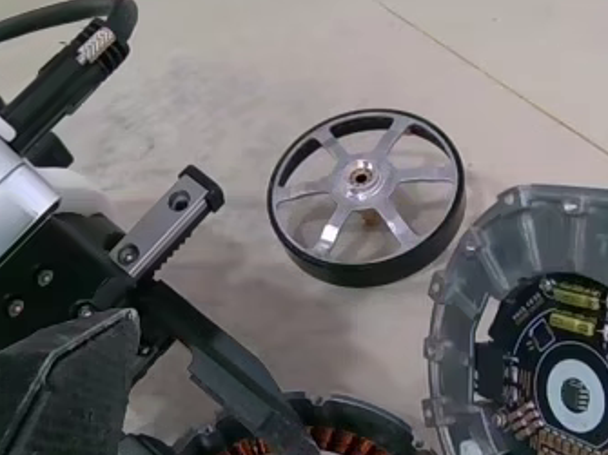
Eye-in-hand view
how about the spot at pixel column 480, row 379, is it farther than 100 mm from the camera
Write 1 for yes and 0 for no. 1
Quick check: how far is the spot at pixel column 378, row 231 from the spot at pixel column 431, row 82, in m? 0.132 m.
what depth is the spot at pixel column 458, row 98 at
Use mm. 374 mm.
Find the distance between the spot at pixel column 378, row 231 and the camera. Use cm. 29.6 cm.
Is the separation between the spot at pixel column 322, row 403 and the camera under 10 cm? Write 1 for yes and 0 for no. 0
